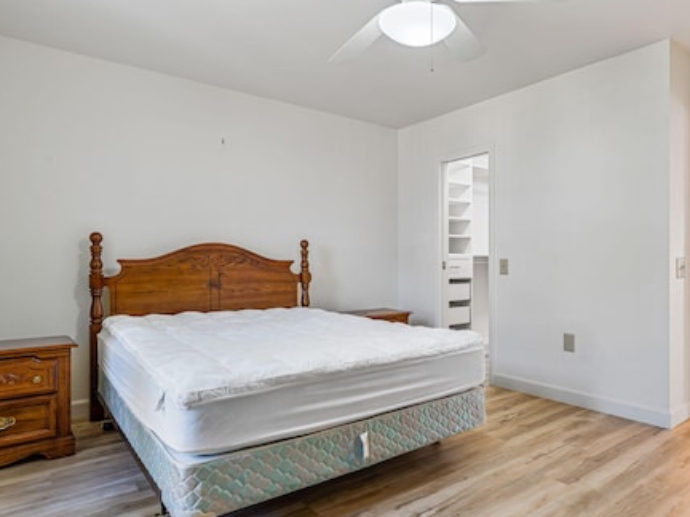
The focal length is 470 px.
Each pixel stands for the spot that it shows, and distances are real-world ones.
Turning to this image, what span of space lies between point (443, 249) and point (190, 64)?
2.69 meters

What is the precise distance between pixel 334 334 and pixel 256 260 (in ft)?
5.33

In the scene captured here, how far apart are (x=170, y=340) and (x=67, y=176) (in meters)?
1.69

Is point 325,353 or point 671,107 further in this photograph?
point 671,107

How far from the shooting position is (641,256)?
290cm

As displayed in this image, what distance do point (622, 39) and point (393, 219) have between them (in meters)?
2.81

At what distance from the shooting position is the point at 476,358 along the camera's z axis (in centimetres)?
255

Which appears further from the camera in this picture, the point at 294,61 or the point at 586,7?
the point at 294,61

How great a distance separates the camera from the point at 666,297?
9.02 feet

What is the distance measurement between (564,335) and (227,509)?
8.79 feet

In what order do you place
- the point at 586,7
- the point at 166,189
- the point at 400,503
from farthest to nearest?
1. the point at 166,189
2. the point at 586,7
3. the point at 400,503

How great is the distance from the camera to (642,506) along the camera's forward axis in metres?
1.89

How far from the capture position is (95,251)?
348 centimetres

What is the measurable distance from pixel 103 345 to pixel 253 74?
221 centimetres

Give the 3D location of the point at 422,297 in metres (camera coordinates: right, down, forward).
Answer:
(0.83, 0.41, 4.83)

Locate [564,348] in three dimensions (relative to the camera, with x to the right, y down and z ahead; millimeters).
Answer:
(1687, 693, 3392)

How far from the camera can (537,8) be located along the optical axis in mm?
2524

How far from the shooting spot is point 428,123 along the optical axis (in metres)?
4.77

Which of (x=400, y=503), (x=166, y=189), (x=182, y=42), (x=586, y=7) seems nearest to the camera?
(x=400, y=503)

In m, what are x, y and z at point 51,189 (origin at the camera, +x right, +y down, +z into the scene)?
(-1.94, -0.46, 3.51)

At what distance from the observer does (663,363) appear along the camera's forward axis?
109 inches

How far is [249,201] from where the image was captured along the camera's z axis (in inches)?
168

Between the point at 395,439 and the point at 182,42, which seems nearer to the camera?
the point at 395,439
